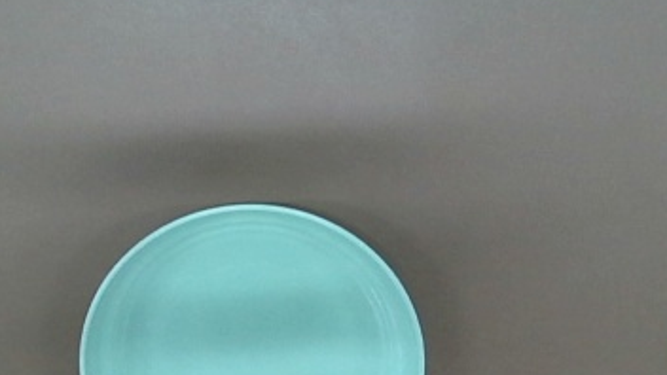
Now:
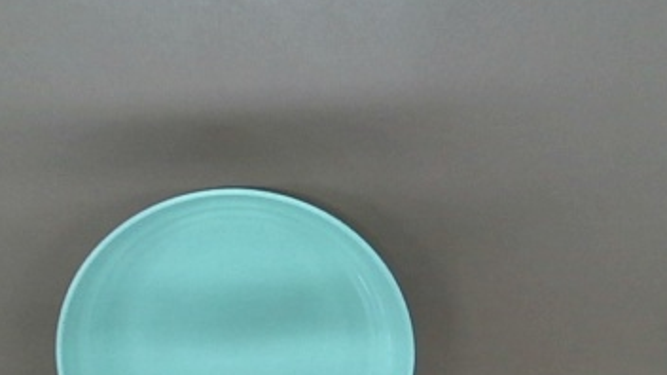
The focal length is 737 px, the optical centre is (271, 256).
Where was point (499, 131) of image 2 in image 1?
[506, 151]
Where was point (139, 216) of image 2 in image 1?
[161, 231]
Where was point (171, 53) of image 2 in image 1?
[193, 75]
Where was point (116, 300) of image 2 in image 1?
[137, 311]
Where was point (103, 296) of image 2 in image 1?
[125, 307]
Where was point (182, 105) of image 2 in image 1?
[203, 124]
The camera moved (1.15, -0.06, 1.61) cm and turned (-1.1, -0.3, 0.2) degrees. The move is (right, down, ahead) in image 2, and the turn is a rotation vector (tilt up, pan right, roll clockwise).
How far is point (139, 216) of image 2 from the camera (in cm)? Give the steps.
In image 1: (161, 231)
Lens distortion: small
With the camera's turn undone = (161, 231) rotated by (1.1, 0.3, -0.2) degrees = (165, 217)
Shift in x = 165 - 139 = 26 px
Pixels from centre = 165 - 271 = -106 px
Depth = (focal length * move right - pixels from centre * move ahead) / shift = (737 * 1.15 - (-106) * 1.61) / 26 = (847.55 - (-170.66)) / 26 = 1018.21 / 26 = 39.2 cm
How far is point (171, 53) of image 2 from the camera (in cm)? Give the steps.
In image 1: (193, 75)
Lens distortion: small
With the camera's turn undone = (193, 75) rotated by (1.1, 0.3, -0.2) degrees = (196, 60)
Shift in x = 196 - 171 = 25 px
Pixels from centre = 196 - 271 = -75 px
Depth = (focal length * move right - pixels from centre * move ahead) / shift = (737 * 1.15 - (-75) * 1.61) / 25 = (847.55 - (-120.75)) / 25 = 968.3 / 25 = 38.7 cm
